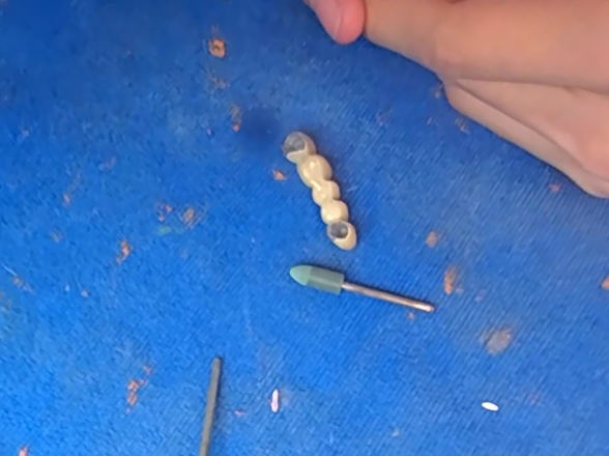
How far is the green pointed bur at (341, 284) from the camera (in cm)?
16.6
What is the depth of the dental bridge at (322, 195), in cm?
17.3
